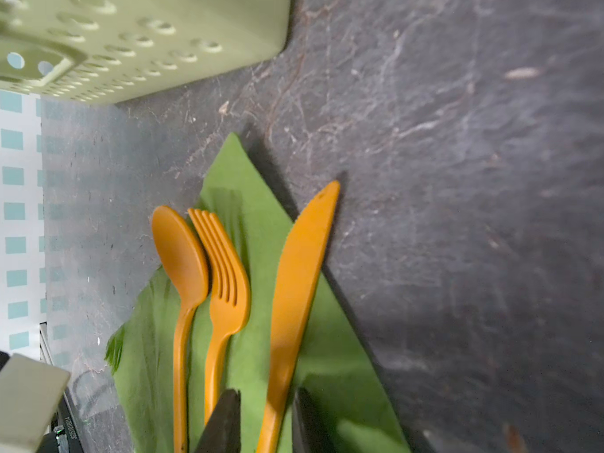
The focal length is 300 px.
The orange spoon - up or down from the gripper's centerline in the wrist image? up
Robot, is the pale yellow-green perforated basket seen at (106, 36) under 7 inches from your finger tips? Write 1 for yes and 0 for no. 1
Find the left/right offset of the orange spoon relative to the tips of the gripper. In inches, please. left: 1.5 inches
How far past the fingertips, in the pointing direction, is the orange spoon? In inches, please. approximately 2.3 inches
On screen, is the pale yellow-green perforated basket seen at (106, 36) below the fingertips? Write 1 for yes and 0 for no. 0
